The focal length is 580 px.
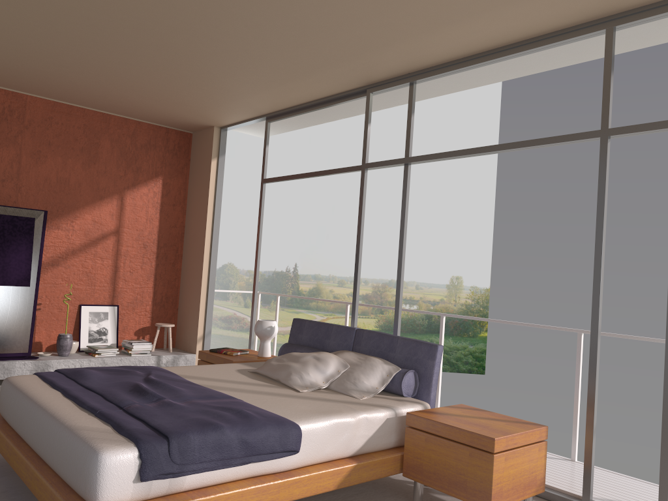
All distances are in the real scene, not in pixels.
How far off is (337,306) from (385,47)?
2011 centimetres

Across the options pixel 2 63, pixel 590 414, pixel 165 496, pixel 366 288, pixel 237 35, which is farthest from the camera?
pixel 366 288

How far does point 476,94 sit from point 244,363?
22.3m

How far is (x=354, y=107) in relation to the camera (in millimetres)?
6144

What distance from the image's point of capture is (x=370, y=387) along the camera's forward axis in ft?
12.9

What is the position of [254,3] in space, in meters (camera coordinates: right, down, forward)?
(-0.53, -1.66, 3.90)

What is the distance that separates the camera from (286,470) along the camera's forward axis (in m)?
3.08

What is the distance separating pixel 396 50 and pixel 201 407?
9.95ft

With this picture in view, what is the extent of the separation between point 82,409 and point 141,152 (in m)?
4.86

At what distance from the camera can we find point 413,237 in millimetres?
24407

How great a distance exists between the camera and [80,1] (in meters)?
4.05

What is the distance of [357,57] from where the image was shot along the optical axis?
473 centimetres

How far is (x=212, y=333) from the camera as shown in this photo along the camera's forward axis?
2399 cm

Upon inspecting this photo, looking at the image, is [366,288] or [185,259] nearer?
[185,259]

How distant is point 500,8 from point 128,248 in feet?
17.3

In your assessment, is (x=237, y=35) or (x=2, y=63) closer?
(x=237, y=35)

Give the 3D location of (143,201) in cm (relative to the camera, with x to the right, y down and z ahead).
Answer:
(-242, -62, 734)

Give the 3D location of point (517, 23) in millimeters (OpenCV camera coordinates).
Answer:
(1242, -1537, 3912)

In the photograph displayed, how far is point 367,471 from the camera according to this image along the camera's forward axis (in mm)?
3376

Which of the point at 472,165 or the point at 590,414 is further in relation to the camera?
the point at 472,165

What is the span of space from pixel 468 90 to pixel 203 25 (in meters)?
22.1

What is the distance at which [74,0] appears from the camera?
404 cm

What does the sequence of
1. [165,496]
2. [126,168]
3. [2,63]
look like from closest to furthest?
[165,496] < [2,63] < [126,168]
